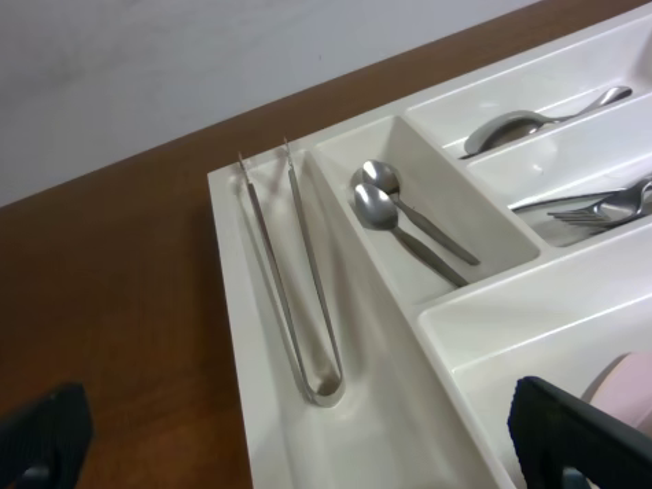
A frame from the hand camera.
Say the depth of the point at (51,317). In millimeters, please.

379 millimeters

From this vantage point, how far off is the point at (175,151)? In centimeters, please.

56.2 centimeters

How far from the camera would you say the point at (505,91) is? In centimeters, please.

40.2 centimeters

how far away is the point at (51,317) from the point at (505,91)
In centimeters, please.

44.9 centimeters

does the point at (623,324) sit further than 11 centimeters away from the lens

yep

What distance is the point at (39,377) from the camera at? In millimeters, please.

329 millimeters

